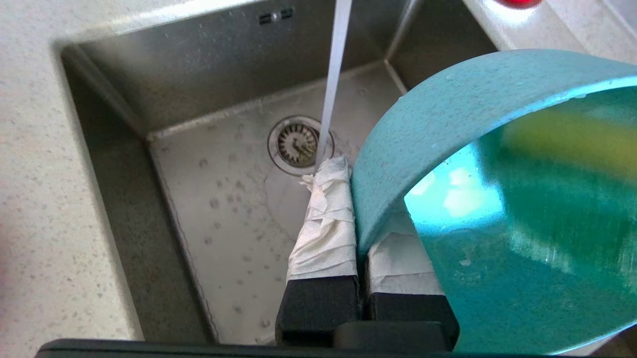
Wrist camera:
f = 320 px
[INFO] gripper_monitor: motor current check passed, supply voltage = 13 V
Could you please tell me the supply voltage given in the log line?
13 V

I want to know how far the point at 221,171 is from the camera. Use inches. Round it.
21 inches.

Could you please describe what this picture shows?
A gripper with fingers wrapped in white material holds a teal, bowl-like container over a metal sink while water runs from above.

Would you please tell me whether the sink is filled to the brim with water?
No, it isn't.

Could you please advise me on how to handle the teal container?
Grip it firmly by the rim and keep it steady, as it may be wet and slippery.

